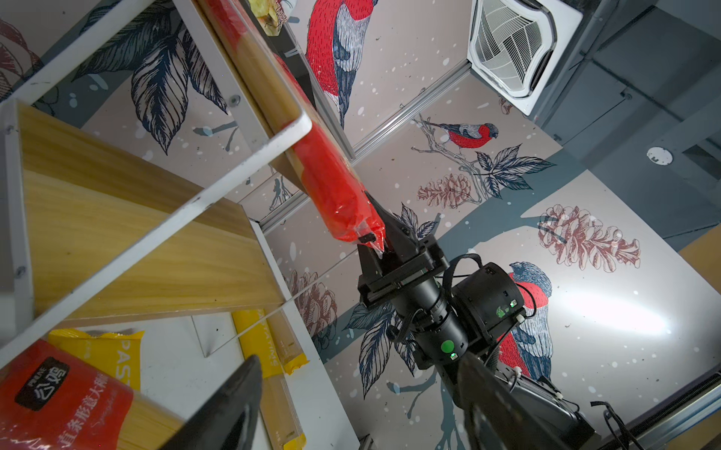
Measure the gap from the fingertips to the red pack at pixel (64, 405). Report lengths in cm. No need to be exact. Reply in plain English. The gap from the gripper tips to the red pack at pixel (64, 405) is around 29 centimetres.
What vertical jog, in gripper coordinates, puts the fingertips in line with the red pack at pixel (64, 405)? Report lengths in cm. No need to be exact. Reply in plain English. The up/down move of the end effector in its own frame that lines it up with the red pack at pixel (64, 405) is 14 centimetres down.
